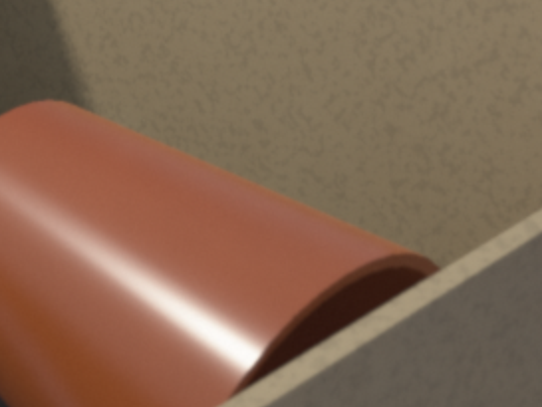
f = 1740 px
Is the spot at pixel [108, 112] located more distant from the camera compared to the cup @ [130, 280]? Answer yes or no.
yes
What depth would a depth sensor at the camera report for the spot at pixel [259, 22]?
~52.5 centimeters
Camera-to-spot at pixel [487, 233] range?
~49.7 centimeters
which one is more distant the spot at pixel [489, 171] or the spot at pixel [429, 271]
the spot at pixel [489, 171]
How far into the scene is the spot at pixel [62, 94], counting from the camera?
~59.4 centimeters
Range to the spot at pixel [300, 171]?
~53.5 centimeters
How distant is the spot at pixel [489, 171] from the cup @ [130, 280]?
~17.1 centimeters
